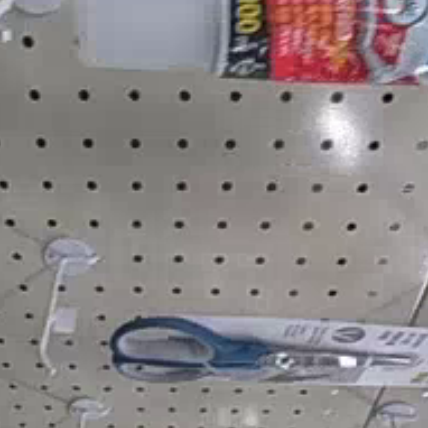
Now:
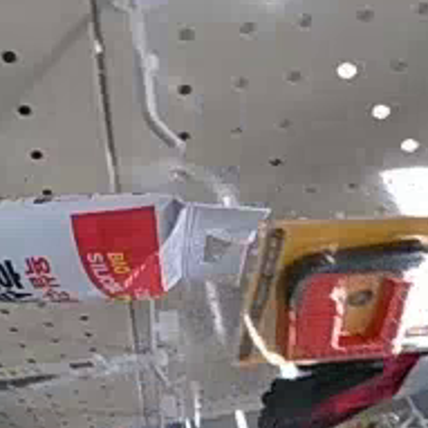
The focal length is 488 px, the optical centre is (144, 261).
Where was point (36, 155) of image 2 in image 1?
[421, 146]
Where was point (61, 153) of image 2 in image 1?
out of view
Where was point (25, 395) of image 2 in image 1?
out of view
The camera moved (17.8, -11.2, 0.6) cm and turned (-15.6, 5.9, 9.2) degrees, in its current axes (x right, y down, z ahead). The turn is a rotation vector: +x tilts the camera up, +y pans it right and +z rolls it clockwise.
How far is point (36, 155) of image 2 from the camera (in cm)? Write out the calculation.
Match in image 1: (421, 146)
Lens distortion: small
Without the rotation = (421, 146) rotated by (15.6, -5.9, -9.2) degrees = (352, -41)
Parallax in x = 352 - 36 = 316 px
Pixels from centre = 352 - 144 = 208 px
Depth = (focal length · move right - pixels from centre · move ahead) / parallax = (488 · 17.8 - 208 · 0.6) / 316 = (8686.4 - 124.8) / 316 = 8561.6 / 316 = 27.1 cm
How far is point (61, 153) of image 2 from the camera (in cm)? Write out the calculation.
Match in image 1: out of view, so can't triangulate
Depth ≈ 26.8 cm
